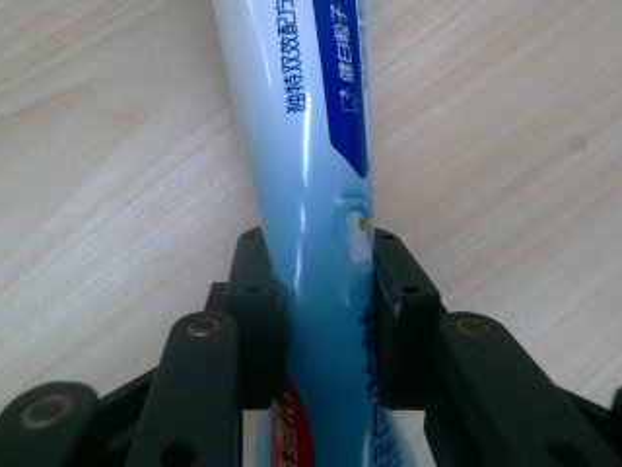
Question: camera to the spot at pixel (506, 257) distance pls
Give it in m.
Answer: 0.147

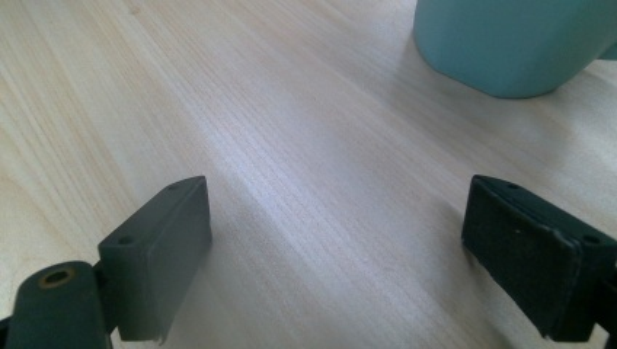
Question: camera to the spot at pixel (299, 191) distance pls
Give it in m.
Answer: 0.111

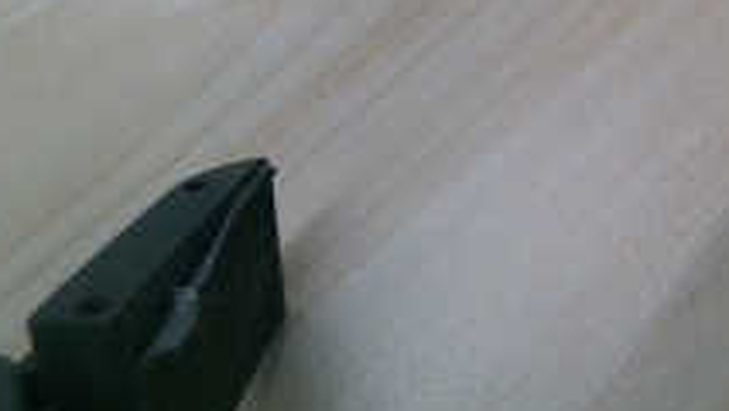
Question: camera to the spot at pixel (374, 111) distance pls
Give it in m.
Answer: 0.122

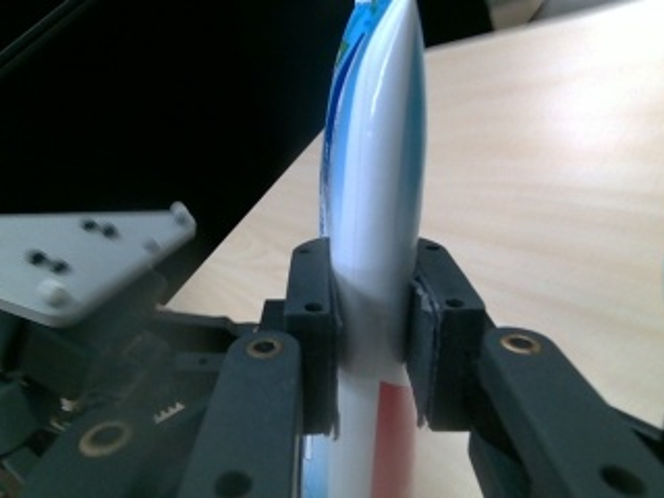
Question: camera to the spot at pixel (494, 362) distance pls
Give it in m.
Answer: 0.067

